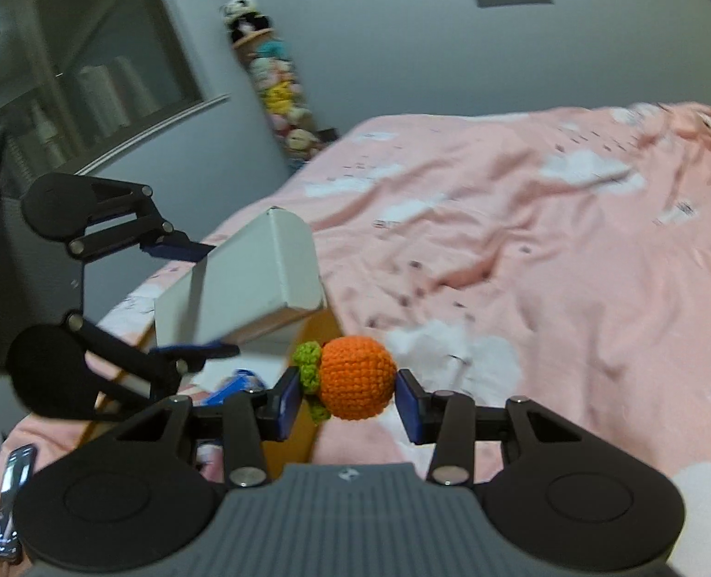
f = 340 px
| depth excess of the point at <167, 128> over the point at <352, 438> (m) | 1.10 |
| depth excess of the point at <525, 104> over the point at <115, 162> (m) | 0.23 |
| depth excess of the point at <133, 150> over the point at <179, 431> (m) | 1.21 |
